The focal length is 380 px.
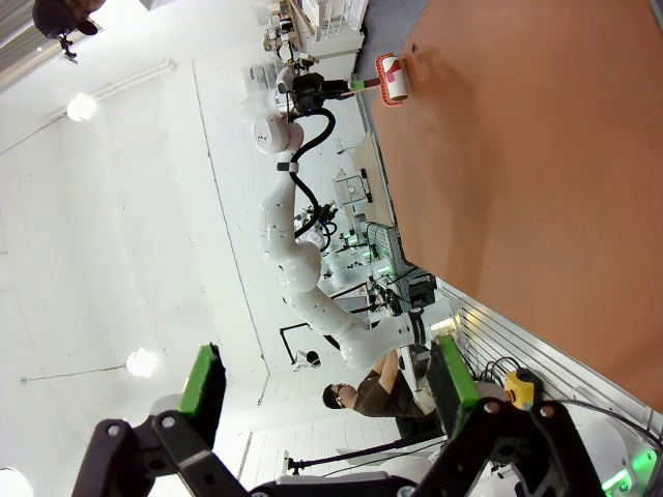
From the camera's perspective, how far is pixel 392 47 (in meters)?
2.744

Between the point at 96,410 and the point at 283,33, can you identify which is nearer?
the point at 283,33

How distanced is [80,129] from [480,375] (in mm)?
4228

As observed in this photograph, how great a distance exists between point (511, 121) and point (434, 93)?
301 mm

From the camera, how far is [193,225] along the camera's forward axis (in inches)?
140.64

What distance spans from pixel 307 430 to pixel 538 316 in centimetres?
310.8

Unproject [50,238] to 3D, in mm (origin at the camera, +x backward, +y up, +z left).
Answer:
(-3220, 184, 3041)

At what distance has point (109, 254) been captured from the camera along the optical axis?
343.2 centimetres

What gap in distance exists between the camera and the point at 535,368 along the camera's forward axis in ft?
2.242

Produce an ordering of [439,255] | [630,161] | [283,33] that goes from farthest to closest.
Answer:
[283,33] > [439,255] > [630,161]

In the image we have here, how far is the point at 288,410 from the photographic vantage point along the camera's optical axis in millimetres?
3440

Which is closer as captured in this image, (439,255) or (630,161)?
(630,161)

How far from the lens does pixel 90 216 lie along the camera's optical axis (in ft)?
10.978

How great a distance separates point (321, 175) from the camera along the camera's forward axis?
3.852 m

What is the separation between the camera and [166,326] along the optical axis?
3.624 metres

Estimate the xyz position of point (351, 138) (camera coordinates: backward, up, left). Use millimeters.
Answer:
(-3871, 1261, -211)

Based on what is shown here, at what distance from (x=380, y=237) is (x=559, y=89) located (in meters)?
2.217
